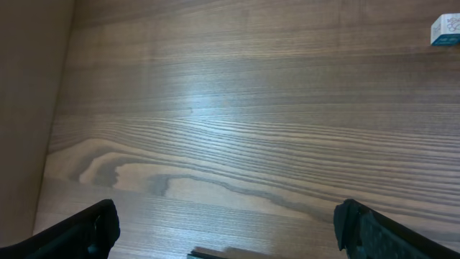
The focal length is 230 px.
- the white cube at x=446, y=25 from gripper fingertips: 0.418 meters
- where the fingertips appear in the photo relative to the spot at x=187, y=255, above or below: above
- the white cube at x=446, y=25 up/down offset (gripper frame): up 0.061 meters
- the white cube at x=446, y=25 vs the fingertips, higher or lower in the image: higher
